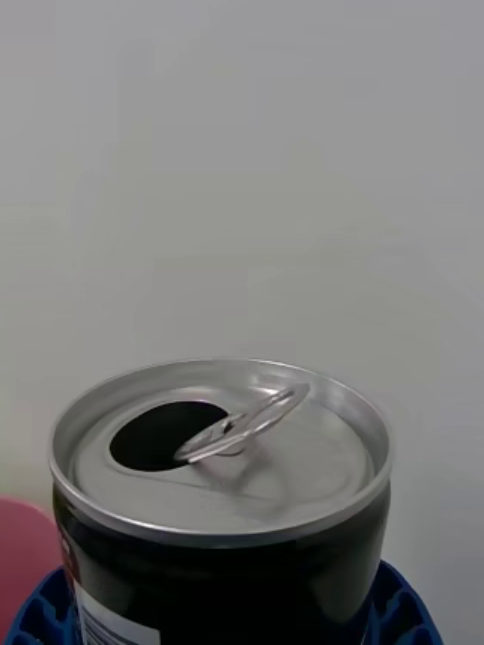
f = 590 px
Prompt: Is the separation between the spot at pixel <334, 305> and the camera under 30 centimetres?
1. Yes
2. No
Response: 1.

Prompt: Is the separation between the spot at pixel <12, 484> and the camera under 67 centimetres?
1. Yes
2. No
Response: 1.

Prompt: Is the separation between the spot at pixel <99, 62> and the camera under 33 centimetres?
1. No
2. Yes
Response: 2.

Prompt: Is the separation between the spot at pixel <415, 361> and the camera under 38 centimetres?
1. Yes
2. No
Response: 1.

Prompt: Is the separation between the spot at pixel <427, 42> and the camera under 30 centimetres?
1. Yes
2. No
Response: 1.

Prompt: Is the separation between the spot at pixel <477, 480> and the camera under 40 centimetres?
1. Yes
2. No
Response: 1.

